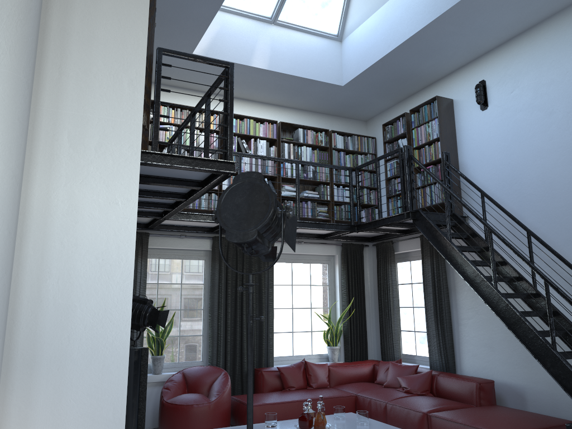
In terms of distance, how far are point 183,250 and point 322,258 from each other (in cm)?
220

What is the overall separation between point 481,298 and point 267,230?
332cm

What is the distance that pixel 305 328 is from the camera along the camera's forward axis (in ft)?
24.4

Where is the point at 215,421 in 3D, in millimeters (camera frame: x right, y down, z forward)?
(-778, 2518, 5495)

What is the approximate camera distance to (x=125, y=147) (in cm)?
202

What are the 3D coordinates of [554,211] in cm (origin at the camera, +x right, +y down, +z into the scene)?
(284, 18, 522)

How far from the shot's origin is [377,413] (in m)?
5.77

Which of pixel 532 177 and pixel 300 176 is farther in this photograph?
pixel 300 176

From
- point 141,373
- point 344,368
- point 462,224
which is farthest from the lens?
point 344,368

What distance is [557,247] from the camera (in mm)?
5158

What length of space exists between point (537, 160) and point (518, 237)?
0.88 m

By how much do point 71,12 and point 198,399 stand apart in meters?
4.65

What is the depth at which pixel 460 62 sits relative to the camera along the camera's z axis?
6501 millimetres

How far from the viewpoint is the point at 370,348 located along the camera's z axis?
25.2 ft

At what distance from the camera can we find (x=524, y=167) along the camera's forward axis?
221 inches

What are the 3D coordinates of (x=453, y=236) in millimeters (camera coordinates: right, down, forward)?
(1931, 482, 5693)

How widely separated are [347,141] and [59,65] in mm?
6308

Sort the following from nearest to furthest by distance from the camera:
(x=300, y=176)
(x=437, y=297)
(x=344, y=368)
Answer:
(x=437, y=297) → (x=344, y=368) → (x=300, y=176)

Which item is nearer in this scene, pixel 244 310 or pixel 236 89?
pixel 244 310

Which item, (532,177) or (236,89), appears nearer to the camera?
(532,177)

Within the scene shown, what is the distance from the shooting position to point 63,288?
5.96ft

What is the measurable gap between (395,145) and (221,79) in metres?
3.84

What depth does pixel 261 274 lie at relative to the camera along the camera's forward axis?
6.99m
